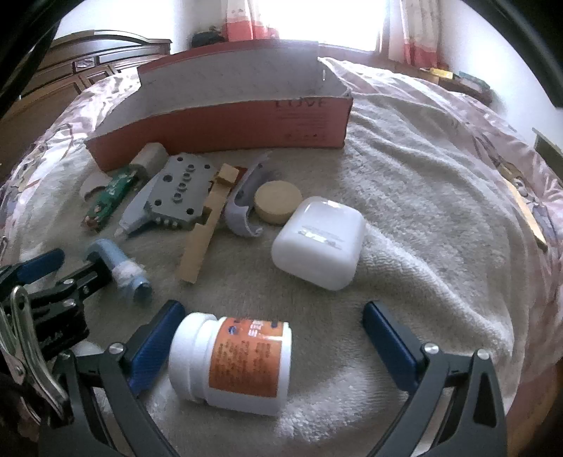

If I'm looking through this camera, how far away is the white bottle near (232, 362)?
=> 2.4 inches, roughly.
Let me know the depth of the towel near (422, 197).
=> Depth: 5.8 inches.
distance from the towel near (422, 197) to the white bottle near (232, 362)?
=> ~7.2 inches
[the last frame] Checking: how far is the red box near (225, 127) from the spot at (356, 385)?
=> 7.9 inches
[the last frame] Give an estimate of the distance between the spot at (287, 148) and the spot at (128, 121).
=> Looks like 9.5 inches.
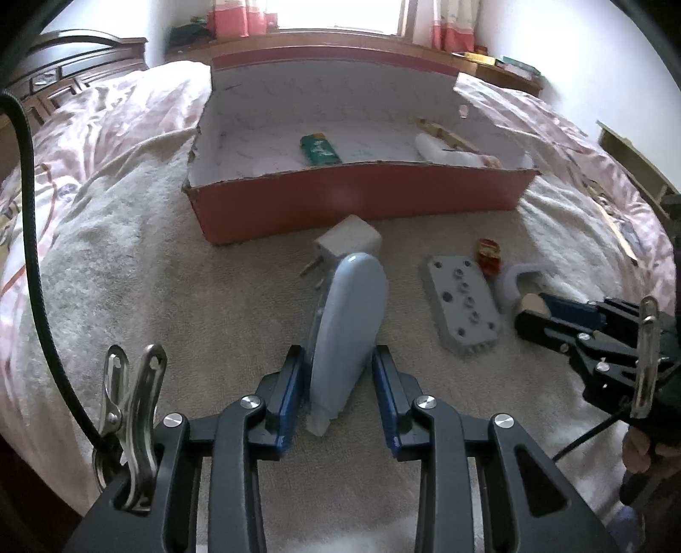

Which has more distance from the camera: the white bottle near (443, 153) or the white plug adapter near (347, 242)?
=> That would be the white bottle.
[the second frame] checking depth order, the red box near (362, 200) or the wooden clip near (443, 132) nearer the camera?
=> The red box, it seems.
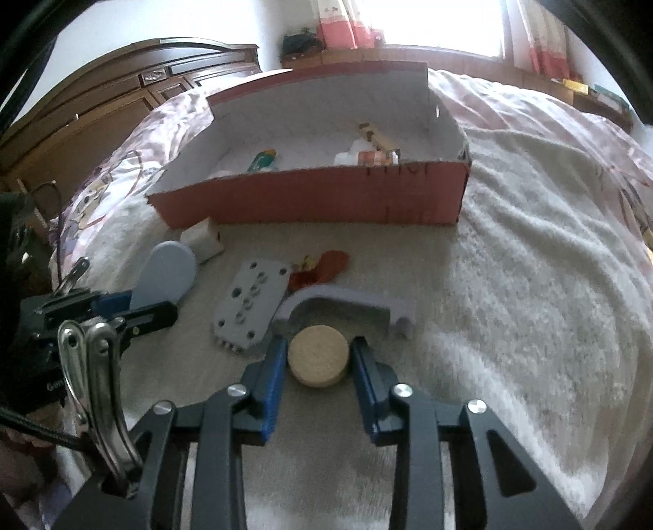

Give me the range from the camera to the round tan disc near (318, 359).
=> The camera is 4.4 inches from the round tan disc near (318, 359).
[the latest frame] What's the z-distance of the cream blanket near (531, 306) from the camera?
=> The camera is 4.4 inches from the cream blanket near (531, 306).
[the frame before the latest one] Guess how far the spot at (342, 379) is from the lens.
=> The depth is 4.1 inches.
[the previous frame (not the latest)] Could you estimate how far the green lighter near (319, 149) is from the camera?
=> Roughly 7.6 inches from the viewpoint.
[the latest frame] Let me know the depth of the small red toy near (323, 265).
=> Approximately 6.0 inches.
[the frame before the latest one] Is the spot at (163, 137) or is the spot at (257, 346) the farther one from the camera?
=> The spot at (163, 137) is deeper.
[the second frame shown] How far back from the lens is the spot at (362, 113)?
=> Roughly 9.9 inches from the viewpoint.
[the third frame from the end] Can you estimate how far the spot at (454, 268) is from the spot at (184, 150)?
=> Just about 9.7 inches.
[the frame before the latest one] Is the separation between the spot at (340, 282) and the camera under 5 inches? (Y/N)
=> Y.
